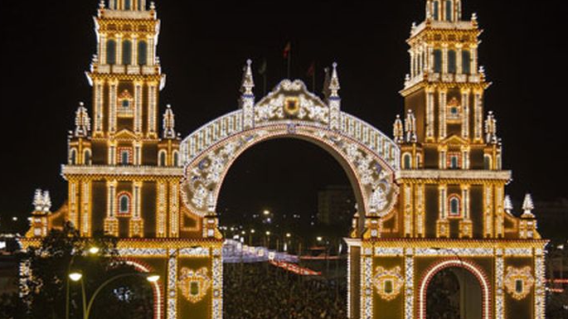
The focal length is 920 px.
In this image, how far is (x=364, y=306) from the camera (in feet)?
161

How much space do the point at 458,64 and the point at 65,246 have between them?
24.8m

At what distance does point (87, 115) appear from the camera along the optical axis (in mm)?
47634

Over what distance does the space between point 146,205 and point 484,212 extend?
18396 mm

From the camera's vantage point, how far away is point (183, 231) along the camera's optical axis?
48.1m

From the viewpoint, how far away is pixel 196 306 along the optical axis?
47.4 meters

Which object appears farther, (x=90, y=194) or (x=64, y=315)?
(x=90, y=194)

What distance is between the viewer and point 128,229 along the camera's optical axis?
4722 cm

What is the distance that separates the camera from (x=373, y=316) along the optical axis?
4909 centimetres

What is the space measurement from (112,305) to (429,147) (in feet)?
69.2

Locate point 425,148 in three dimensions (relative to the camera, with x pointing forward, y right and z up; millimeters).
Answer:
(50705, 7778, 592)

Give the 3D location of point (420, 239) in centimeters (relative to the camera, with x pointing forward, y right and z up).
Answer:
(4971, 736, -428)

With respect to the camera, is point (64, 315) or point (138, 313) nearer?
point (64, 315)

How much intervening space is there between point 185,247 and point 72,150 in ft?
25.1

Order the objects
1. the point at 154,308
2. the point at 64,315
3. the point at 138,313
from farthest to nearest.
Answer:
the point at 138,313 → the point at 154,308 → the point at 64,315

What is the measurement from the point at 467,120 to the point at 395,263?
8826mm

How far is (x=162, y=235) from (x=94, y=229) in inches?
136

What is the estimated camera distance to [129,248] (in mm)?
46821

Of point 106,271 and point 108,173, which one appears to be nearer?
point 106,271

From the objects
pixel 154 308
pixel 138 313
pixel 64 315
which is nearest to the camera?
pixel 64 315

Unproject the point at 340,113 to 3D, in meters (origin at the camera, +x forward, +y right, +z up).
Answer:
(50.65, 3.09, 2.50)

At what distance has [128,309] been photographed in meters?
38.6

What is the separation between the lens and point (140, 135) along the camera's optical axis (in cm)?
4772
